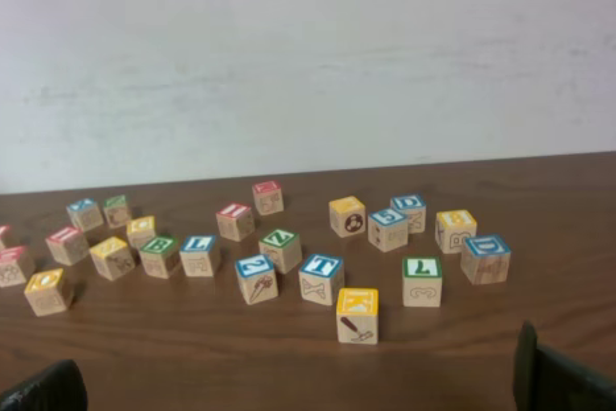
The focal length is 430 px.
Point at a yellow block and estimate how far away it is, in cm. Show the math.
Location: (356, 299)
Opposite edges: (338, 301), (377, 301)
Size in the image = 377 - 338 = 39 px
True size: about 2.9 cm
Distance = focal length * true size / size in the image = 430 * 2.9 / 39 = 32.0 cm
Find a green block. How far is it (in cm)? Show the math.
Location: (421, 266)
Opposite edges: (404, 266), (439, 266)
Size in the image = 439 - 404 = 35 px
True size: about 2.8 cm
Distance = focal length * true size / size in the image = 430 * 2.8 / 35 = 34.4 cm
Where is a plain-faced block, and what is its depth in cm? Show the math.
Location: (486, 253)
Opposite edges: (485, 235), (485, 283)
Size in the image = 283 - 235 = 48 px
True size: about 4.1 cm
Distance = focal length * true size / size in the image = 430 * 4.1 / 48 = 36.7 cm
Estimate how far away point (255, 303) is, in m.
0.38
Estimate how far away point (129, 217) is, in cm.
54.0
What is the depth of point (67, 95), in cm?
59.8
